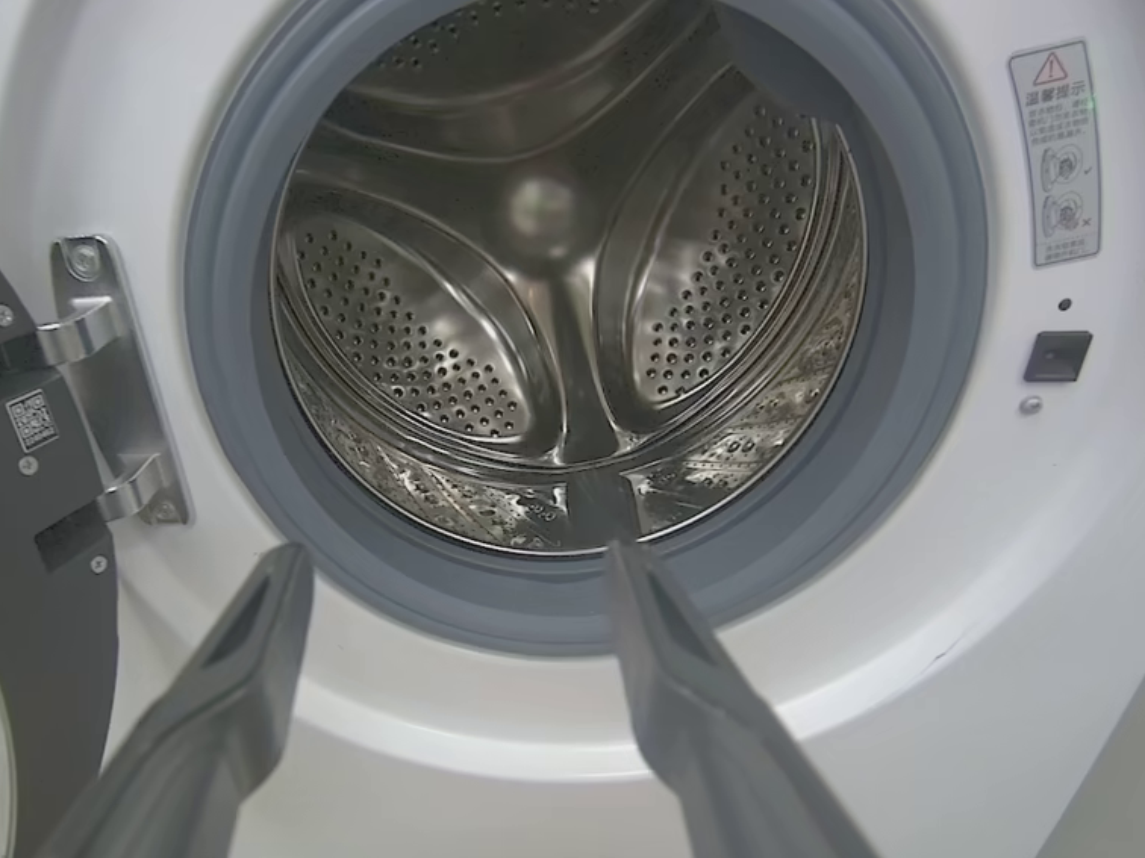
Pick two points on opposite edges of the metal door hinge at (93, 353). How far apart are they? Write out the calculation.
Real size ~ 12.4 cm
Endpoints: (62, 240), (139, 515)
Size in the image = sqrt((139 - 62)**2 + (515 - 240)**2) = 286 px
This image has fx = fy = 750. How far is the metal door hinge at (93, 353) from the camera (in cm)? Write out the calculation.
Depth = focal length * real size / size in the image = 750 * 12.4 / 286 = 32.5 cm
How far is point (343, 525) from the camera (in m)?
0.389
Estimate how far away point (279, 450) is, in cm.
36.1
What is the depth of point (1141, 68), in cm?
24.8
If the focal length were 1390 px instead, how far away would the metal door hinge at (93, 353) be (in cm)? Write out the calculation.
Depth = focal length * real size / size in the image = 1390 * 12.4 / 286 = 60.3 cm
